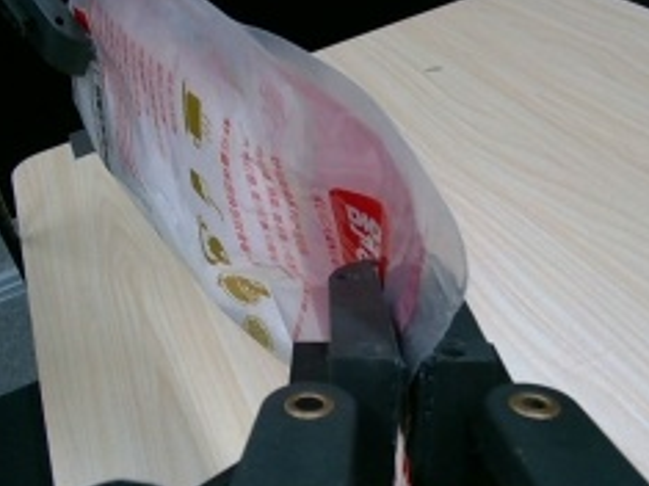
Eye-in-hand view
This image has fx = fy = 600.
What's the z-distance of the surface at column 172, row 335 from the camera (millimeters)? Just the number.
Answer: 367
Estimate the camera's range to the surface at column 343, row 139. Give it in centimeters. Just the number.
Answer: 11.3
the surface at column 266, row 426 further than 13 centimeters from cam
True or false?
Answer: False
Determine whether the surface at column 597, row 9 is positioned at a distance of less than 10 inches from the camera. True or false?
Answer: False
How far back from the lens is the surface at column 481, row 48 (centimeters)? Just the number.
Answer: 56.5
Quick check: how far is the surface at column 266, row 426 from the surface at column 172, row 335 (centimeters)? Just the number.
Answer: 31.5
